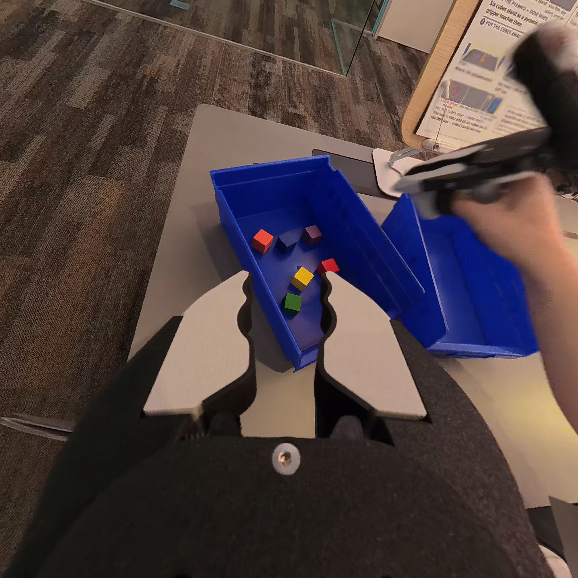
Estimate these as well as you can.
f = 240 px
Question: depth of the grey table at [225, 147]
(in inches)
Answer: approx. 20.1 inches

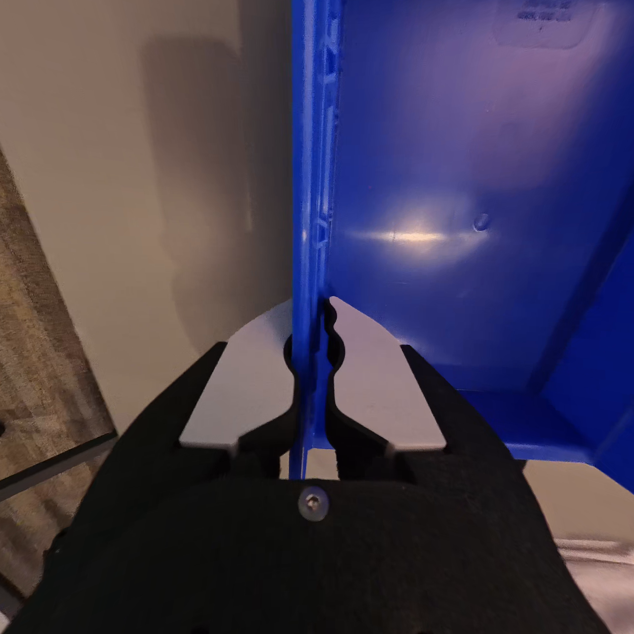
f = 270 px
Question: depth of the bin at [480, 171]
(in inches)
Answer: approx. 6.0 inches

